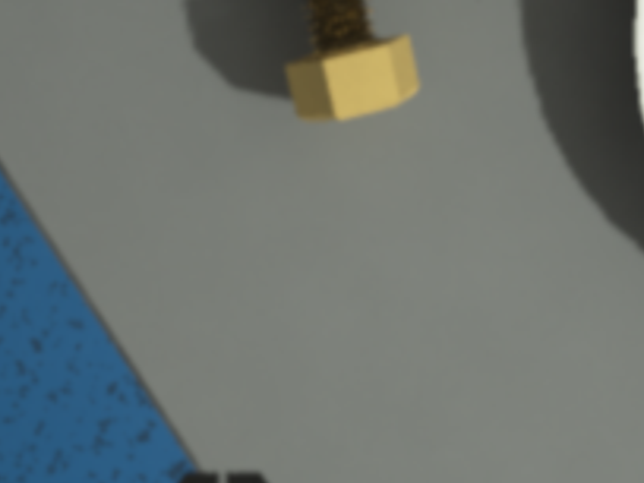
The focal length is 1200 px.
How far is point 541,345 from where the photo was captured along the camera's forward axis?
30.5cm

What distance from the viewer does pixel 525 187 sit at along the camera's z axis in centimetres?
29.6

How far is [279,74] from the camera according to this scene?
28.2 cm

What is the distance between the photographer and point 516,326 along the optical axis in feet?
0.99

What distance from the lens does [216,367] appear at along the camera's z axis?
29.5 cm

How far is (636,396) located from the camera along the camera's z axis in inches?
12.23

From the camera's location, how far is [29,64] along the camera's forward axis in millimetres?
274

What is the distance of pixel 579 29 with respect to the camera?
28.9 cm
